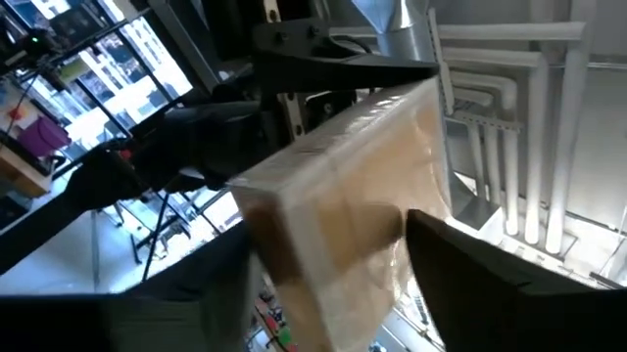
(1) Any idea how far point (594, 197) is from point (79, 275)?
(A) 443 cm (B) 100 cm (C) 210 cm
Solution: A
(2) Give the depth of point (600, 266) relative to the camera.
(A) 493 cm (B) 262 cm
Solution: B
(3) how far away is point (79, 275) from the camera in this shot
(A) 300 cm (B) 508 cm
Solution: A
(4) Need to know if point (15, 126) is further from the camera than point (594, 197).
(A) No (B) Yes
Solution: A
